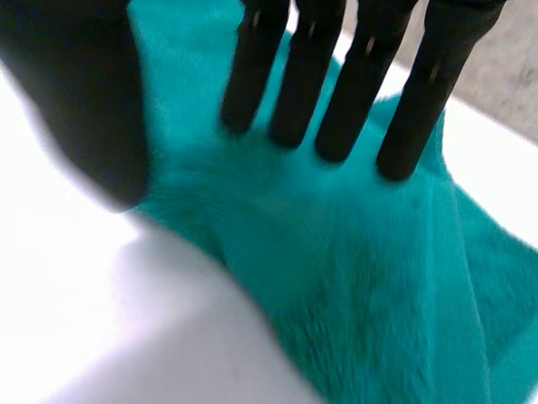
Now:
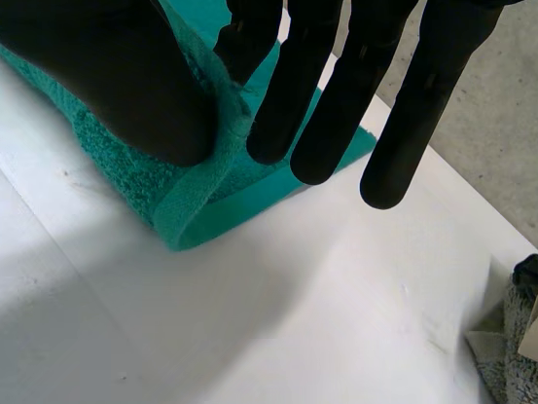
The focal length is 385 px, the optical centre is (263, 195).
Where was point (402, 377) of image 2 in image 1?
out of view
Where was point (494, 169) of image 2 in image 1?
out of view
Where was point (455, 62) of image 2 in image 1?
on the gripper
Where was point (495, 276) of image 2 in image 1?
out of view
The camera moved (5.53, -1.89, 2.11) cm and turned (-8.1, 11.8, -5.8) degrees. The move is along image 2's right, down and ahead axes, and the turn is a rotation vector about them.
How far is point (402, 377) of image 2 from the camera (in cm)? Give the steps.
In image 1: out of view, so can't triangulate
Depth by eye ≈ 20.1 cm
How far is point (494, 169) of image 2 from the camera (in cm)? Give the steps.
In image 1: out of view, so can't triangulate
Depth by eye ≈ 51.6 cm
